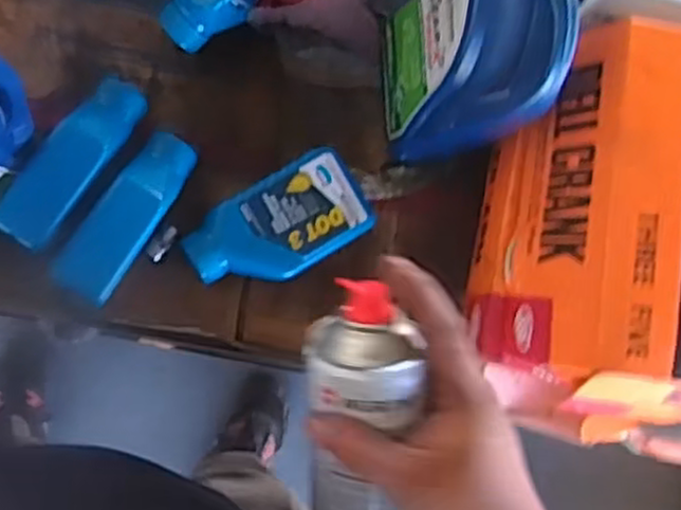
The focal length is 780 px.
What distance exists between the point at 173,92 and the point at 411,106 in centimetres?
18.5

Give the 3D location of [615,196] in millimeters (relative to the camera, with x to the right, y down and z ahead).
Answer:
(171, -38, 539)

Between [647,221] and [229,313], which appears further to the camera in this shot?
[229,313]

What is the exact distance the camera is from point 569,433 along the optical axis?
606 millimetres

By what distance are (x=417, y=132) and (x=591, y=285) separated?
169 millimetres

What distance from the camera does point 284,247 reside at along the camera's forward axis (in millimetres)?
589

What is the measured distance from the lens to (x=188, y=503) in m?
0.54

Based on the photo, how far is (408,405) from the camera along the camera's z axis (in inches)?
15.97

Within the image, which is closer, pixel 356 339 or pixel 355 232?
pixel 356 339

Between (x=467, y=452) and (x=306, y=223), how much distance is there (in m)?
0.25

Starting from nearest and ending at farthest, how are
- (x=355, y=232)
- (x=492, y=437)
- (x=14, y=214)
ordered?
1. (x=492, y=437)
2. (x=14, y=214)
3. (x=355, y=232)

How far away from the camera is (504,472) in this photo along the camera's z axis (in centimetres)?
40.5

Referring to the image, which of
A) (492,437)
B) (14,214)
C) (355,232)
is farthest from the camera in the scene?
(355,232)

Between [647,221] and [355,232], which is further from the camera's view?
[355,232]

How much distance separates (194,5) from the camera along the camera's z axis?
0.57 m

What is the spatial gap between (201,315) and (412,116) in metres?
0.22

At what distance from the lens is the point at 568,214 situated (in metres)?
0.56

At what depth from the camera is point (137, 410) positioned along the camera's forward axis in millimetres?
1223

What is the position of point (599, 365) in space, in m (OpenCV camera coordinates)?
(0.160, 0.071, 0.534)

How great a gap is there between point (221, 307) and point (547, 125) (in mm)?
272

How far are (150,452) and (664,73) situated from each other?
96.2 centimetres

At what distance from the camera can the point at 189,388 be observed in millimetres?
1268

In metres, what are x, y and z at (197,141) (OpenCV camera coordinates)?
(-0.116, -0.090, 0.608)
